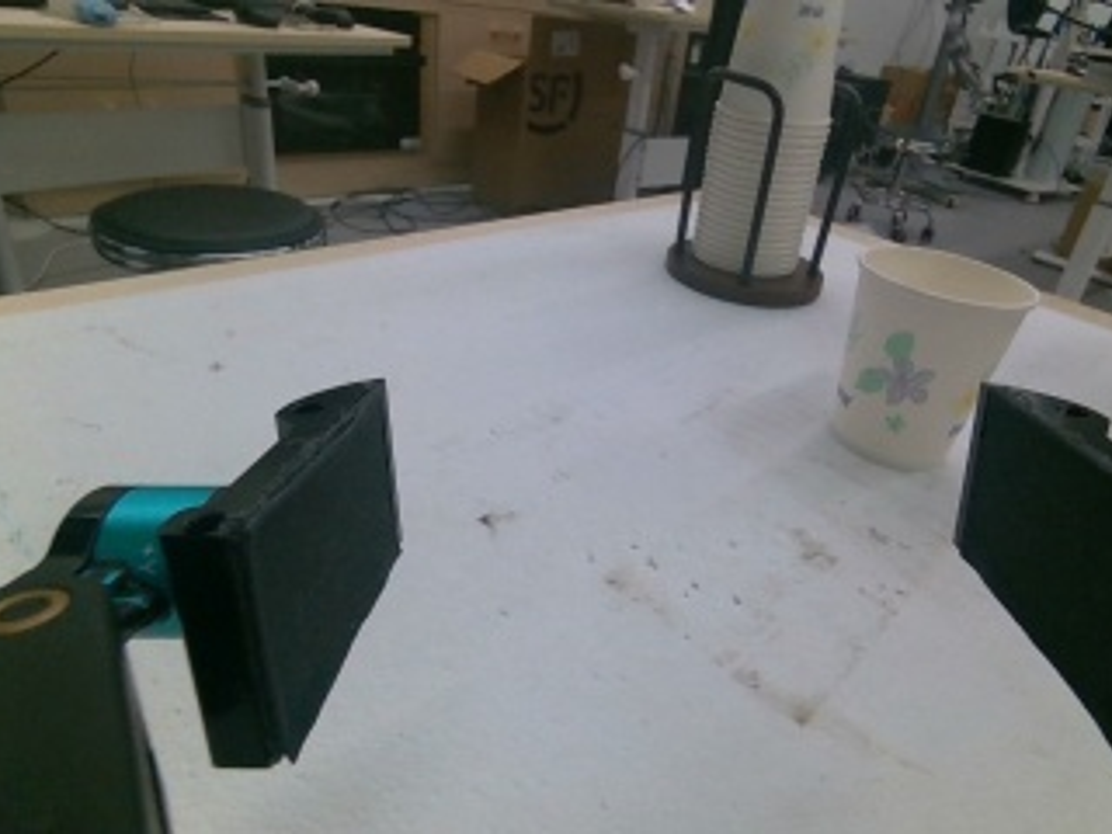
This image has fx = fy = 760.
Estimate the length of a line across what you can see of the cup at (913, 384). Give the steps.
Physical size: about 10.1 cm
Opposite edges: (888, 462), (957, 255)
Size in pixels = sqrt((957 - 888)^2 + (462 - 255)^2) = 218 px
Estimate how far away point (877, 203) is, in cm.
352.5
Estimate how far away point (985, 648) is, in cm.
24.1
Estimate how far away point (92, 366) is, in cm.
31.5
